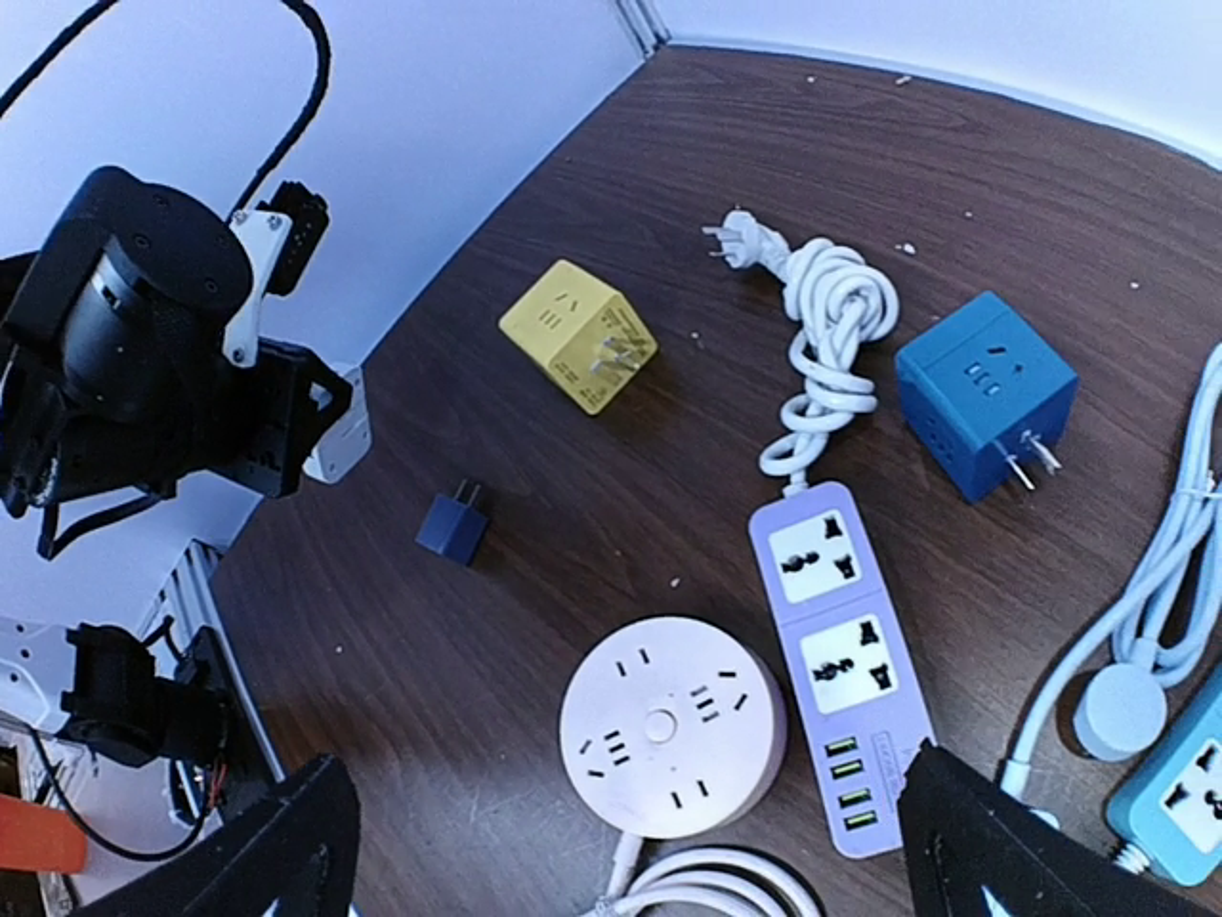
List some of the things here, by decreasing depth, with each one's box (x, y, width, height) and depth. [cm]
round white power strip: [559, 617, 262, 300]; 26.2 cm
purple power strip: [750, 483, 184, 375]; 23.2 cm

